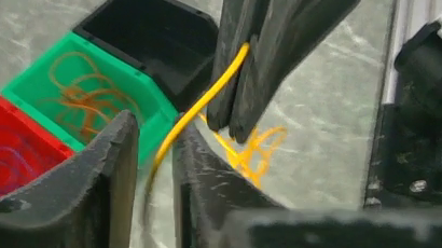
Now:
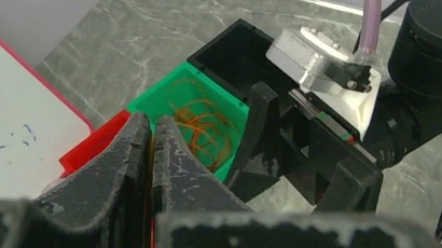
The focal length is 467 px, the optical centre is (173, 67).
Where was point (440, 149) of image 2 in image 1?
[358, 101]
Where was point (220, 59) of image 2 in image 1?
[112, 27]
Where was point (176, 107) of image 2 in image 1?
[63, 86]
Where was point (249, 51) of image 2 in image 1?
[145, 15]
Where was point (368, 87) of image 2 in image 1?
moved
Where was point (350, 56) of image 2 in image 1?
moved
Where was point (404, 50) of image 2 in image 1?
moved
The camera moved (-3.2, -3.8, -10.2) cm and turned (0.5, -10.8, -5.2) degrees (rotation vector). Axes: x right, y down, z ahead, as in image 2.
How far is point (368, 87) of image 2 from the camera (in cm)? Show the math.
In image 1: it moved, so can't triangulate
Estimated depth ~ 28.8 cm
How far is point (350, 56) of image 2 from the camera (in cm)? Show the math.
In image 1: it moved, so can't triangulate
Estimated depth ~ 27.5 cm
